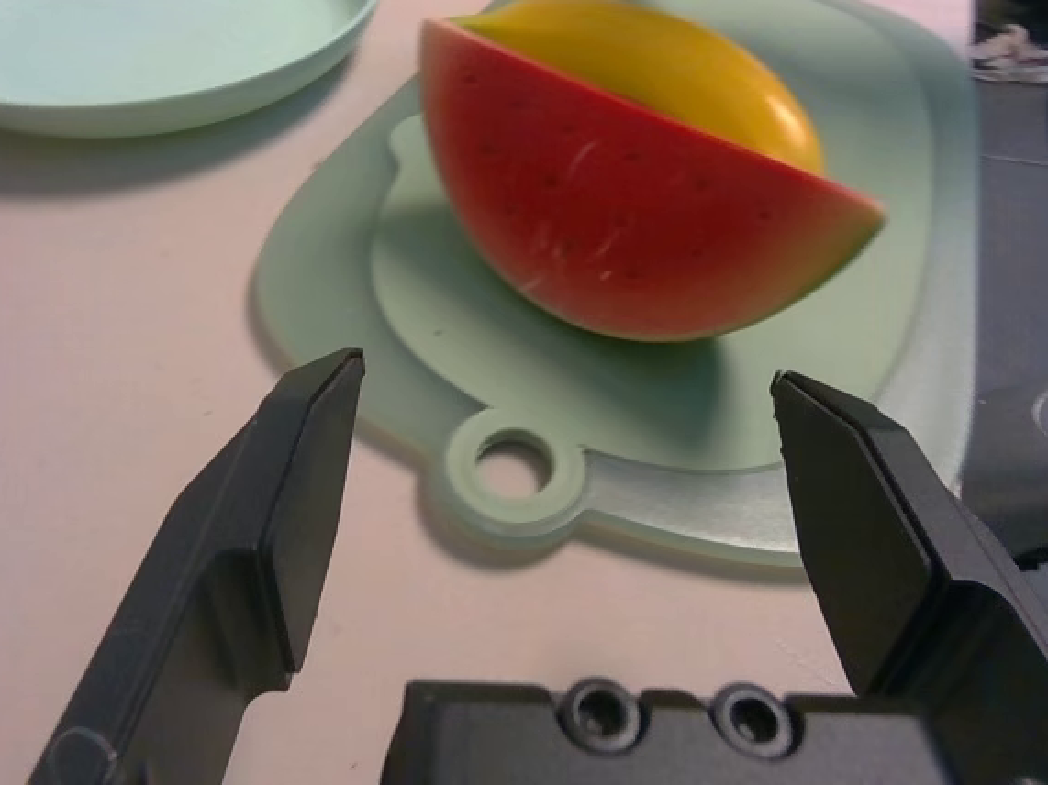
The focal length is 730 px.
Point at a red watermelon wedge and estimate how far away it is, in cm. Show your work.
Position in the image: (641, 226)
Endpoints: (570, 322), (657, 114)
Size in the image = √((657 - 570)² + (322 - 114)²) = 225 px
True size ≈ 5.4 cm
Depth = focal length × true size / size in the image = 730 × 5.4 / 225 = 17.5 cm
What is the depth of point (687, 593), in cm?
15.2
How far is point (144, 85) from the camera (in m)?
0.26
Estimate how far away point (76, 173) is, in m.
0.23
